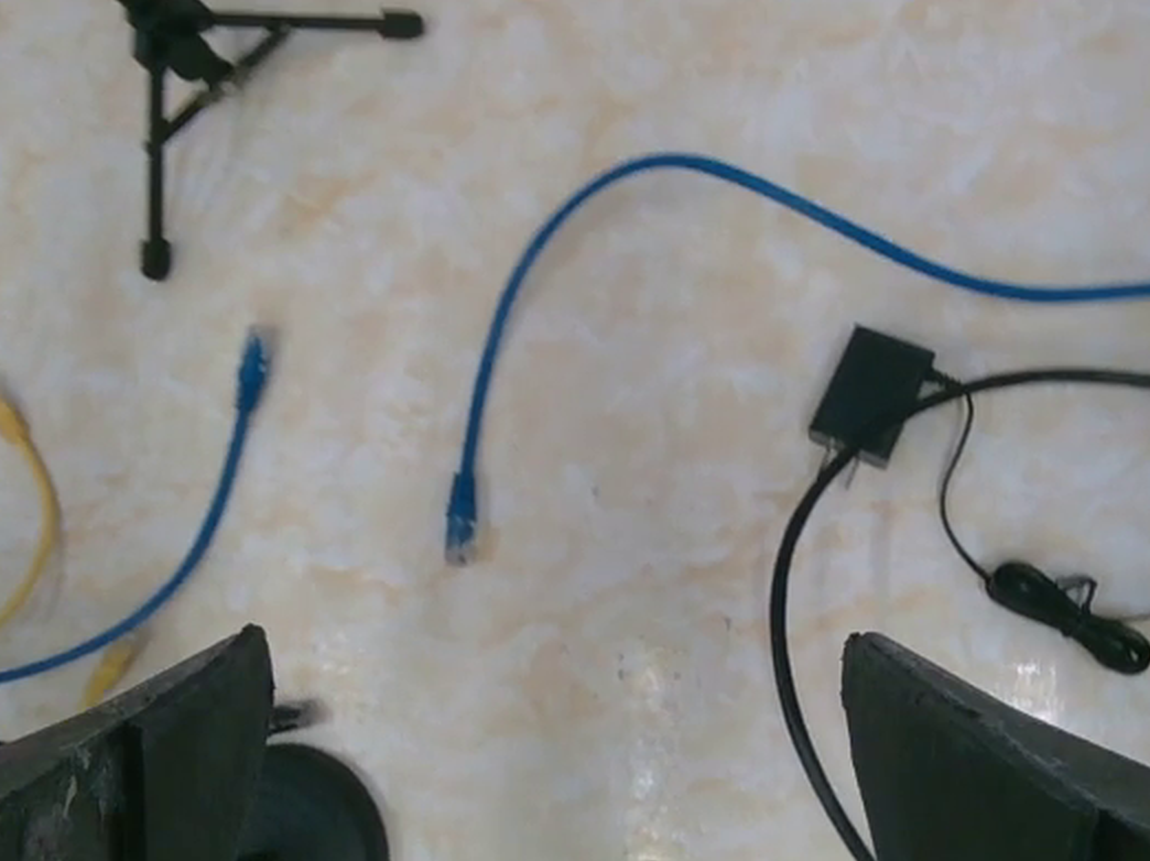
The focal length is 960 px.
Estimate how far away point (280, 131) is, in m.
0.508
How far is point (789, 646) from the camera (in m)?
0.405
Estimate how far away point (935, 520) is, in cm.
39.7
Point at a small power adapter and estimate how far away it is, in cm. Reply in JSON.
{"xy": [880, 375], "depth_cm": 38.7}
